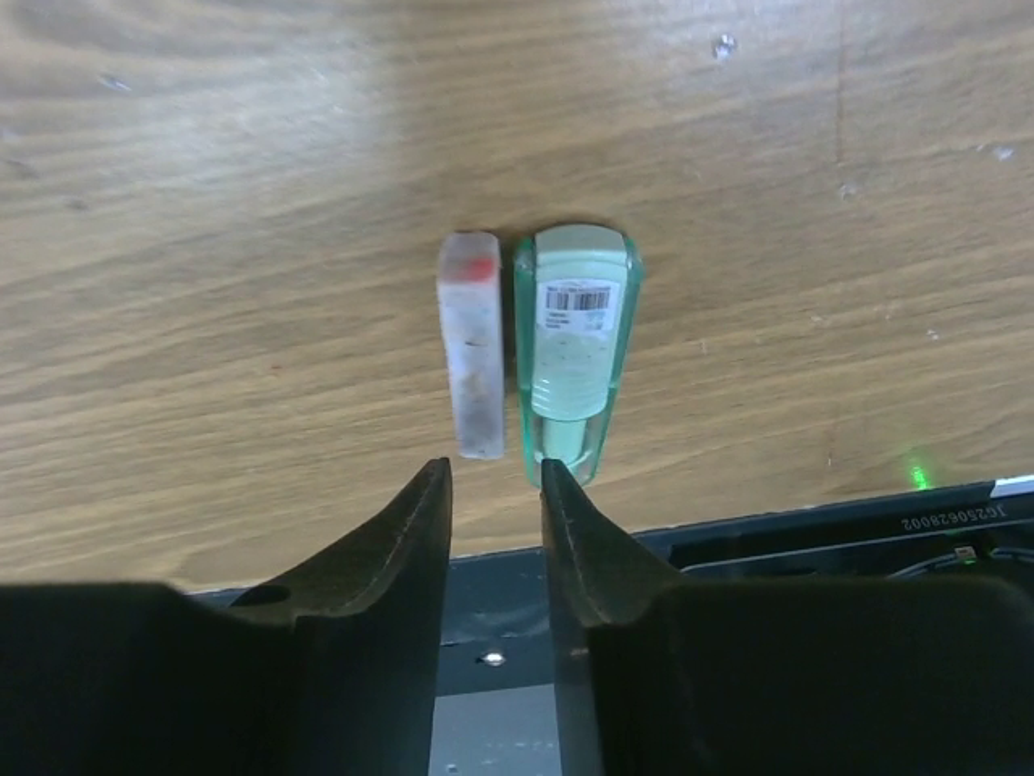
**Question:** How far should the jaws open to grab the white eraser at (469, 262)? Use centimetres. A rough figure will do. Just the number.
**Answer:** 1

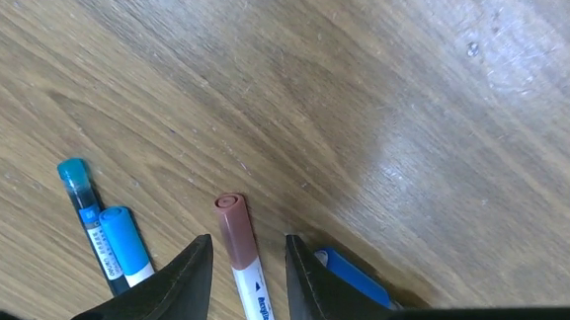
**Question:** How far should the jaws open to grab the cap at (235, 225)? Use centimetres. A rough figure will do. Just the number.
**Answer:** 1

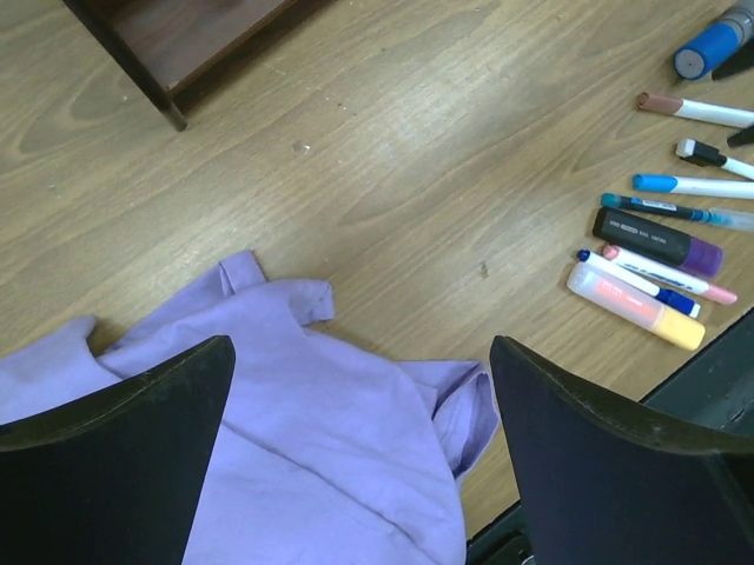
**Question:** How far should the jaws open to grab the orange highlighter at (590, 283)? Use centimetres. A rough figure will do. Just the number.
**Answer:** 2

